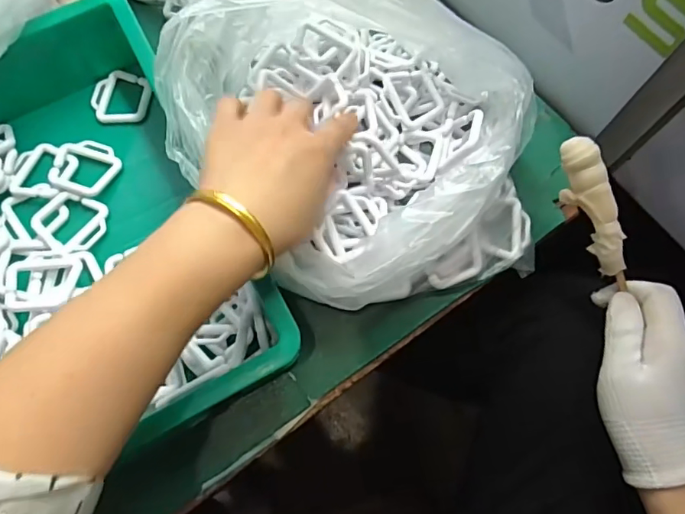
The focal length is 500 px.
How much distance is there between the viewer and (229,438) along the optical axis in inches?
15.67

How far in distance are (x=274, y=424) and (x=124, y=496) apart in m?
0.120

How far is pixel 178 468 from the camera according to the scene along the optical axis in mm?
393

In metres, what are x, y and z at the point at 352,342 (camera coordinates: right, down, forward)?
(0.008, 0.070, 0.416)

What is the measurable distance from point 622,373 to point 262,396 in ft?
0.849

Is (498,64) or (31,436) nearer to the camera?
(31,436)

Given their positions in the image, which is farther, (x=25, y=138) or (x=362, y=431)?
(x=362, y=431)

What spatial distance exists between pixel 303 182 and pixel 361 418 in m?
0.930

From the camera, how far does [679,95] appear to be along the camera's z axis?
30.9 cm

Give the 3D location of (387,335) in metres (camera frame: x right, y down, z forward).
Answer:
(0.037, 0.064, 0.417)

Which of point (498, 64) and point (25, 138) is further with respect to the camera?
point (25, 138)

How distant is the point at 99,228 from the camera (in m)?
0.428

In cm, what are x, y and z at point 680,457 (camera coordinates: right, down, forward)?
(21.0, 12.4, 31.8)

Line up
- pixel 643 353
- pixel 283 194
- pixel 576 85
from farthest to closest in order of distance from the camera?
pixel 576 85, pixel 643 353, pixel 283 194

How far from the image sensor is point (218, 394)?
34.1 centimetres

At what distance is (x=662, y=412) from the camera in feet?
1.062

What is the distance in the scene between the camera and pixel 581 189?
343 mm

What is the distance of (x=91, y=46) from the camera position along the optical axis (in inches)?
18.82

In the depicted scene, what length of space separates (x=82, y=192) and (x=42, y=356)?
9.48 inches

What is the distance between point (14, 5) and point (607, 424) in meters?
0.523

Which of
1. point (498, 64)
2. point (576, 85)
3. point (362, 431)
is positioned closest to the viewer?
point (498, 64)

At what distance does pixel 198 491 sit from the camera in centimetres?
38.9

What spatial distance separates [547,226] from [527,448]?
0.193m
